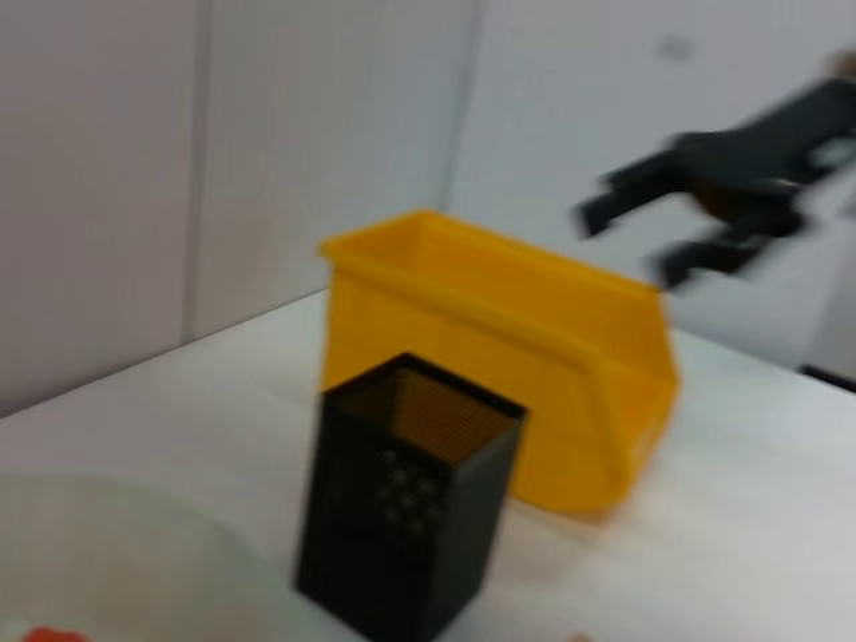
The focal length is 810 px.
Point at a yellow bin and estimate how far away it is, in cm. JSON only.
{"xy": [566, 337], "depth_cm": 44.6}
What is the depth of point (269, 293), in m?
0.672
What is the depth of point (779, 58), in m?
0.750
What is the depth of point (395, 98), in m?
0.744
